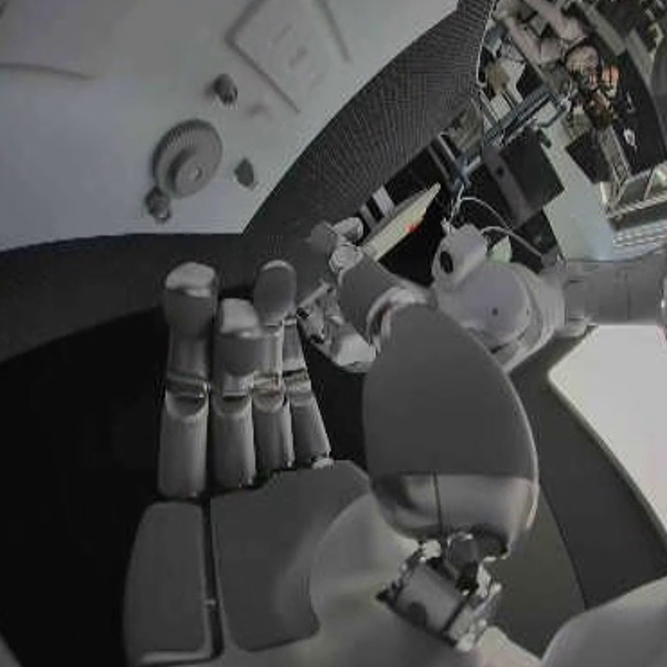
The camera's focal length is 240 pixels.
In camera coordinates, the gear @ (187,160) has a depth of 14 cm.
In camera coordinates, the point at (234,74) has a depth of 13 cm.
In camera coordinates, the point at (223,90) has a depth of 12 cm.
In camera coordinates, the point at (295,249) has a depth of 58 cm.
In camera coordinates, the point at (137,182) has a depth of 14 cm.
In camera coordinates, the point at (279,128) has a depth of 21 cm.
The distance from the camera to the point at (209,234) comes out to 28 cm.
